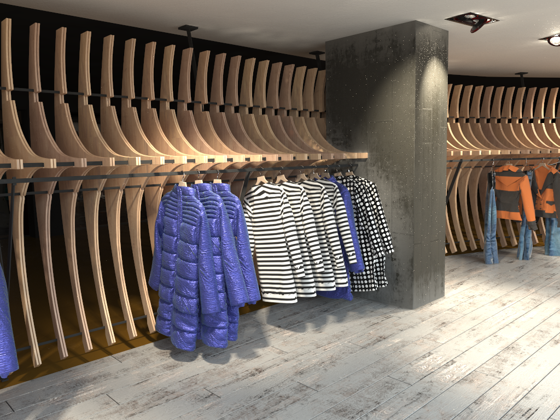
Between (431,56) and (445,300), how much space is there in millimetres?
2493

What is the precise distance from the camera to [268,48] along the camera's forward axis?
564 cm

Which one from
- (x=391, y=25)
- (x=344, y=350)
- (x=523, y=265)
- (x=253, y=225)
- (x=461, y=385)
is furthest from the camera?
(x=523, y=265)

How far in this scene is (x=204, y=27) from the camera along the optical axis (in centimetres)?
465

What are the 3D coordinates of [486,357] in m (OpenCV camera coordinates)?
(1.56, 1.18, 3.66)

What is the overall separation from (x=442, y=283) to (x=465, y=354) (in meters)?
1.53

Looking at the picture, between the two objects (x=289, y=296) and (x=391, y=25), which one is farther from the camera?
(x=391, y=25)

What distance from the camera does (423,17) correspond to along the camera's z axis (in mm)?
4430

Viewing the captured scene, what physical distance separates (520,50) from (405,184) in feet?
9.02

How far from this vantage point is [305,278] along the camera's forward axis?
420 cm

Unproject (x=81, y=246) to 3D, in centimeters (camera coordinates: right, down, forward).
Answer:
(-352, 80, 858)

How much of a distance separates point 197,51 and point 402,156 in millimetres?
3129

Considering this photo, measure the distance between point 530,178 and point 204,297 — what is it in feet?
17.5

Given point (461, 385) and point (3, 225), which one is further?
point (3, 225)

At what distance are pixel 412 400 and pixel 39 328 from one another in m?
3.39

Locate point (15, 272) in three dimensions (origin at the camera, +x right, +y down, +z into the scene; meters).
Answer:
(-3.67, 0.98, 6.73)

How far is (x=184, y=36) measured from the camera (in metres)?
5.52

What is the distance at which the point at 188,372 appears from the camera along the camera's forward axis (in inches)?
138

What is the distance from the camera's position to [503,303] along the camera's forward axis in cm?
495

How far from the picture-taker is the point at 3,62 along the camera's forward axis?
3419 millimetres

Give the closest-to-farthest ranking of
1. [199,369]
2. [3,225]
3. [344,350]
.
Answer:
[199,369]
[344,350]
[3,225]

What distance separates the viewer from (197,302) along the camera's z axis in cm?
360
